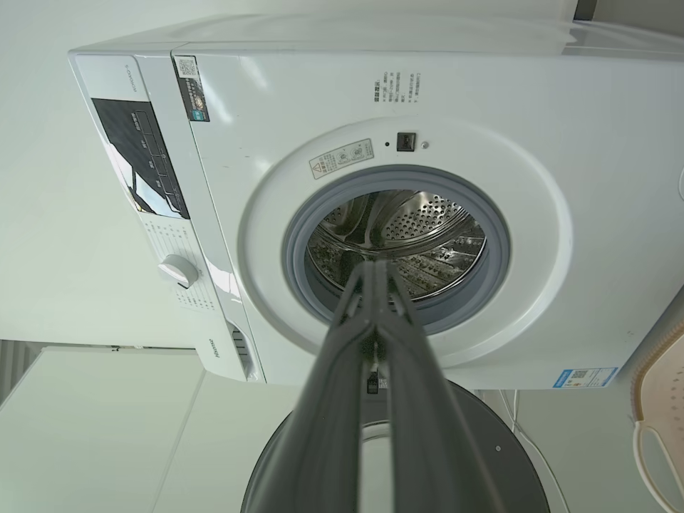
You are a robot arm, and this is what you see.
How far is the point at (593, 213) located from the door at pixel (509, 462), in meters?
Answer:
0.407 m
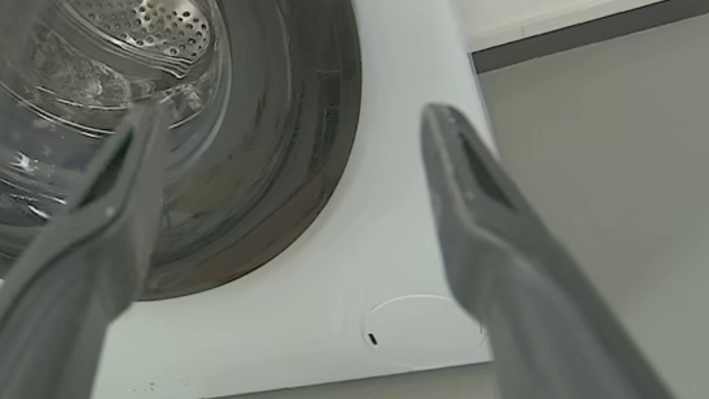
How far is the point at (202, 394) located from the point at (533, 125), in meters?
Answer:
0.611 m
